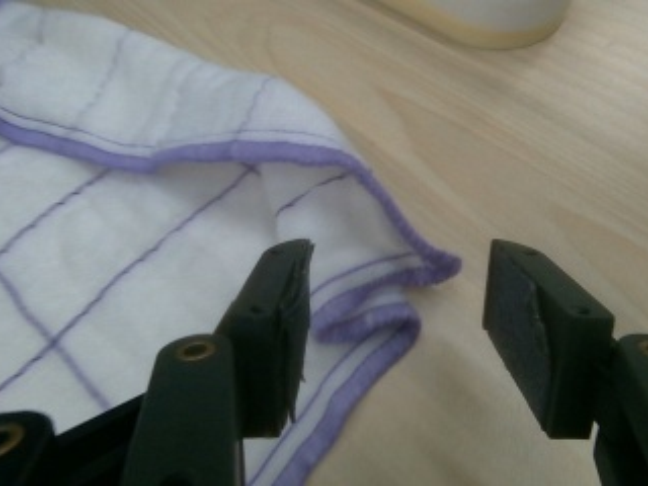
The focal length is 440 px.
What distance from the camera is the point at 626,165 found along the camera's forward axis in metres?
0.155

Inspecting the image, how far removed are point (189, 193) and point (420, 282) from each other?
9.5 centimetres

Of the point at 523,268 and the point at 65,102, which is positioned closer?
the point at 523,268

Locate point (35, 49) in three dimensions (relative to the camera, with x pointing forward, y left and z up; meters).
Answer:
(0.208, 0.130, 0.088)

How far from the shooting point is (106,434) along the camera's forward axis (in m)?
0.063

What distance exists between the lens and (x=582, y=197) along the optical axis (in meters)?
0.152

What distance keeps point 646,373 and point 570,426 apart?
0.019 metres

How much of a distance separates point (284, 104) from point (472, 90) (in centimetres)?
8.8

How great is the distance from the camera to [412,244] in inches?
5.33

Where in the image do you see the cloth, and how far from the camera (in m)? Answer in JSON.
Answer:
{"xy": [82, 203], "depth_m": 0.179}

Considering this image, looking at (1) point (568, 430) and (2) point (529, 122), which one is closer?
(1) point (568, 430)

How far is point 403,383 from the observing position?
13.2 cm

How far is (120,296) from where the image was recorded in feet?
0.519

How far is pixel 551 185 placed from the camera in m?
0.155

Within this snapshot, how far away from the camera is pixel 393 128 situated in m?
0.176

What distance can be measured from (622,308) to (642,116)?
3.28 inches

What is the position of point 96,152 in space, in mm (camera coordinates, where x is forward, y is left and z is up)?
(180, 89, 36)

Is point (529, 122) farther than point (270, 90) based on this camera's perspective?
Yes
